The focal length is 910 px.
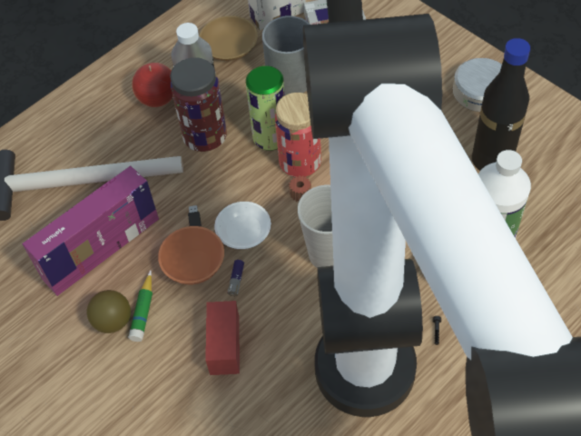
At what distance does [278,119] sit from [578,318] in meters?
0.475

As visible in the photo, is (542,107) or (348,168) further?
(542,107)

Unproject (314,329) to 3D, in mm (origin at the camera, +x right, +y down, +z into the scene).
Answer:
(32, 146, 1195)

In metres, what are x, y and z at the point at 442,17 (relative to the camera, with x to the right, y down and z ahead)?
(0.248, -0.327, 1.491)

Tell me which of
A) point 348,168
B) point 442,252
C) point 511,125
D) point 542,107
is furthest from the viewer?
point 542,107

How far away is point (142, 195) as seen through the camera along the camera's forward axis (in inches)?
48.57

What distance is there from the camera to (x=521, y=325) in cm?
64.6

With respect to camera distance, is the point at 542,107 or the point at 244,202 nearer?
the point at 244,202

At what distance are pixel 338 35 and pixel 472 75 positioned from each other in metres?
0.683

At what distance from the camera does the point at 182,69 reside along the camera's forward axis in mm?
1267

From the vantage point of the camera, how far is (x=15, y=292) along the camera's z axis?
4.091 feet

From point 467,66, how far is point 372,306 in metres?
0.569

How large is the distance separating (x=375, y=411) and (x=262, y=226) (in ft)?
1.032

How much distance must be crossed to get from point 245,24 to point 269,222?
0.385 m

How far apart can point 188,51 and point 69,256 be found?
1.120 feet

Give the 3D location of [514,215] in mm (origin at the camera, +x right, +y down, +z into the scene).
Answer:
(287, -3, 1173)

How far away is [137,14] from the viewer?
2.808 metres

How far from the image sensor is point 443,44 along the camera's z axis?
4.788ft

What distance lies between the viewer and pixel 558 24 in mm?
2700

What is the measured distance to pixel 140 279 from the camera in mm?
1249

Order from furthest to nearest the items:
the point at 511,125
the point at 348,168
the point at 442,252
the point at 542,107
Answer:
the point at 542,107
the point at 511,125
the point at 348,168
the point at 442,252

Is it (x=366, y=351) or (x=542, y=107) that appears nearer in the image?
(x=366, y=351)

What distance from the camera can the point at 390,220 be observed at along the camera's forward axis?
86.0cm
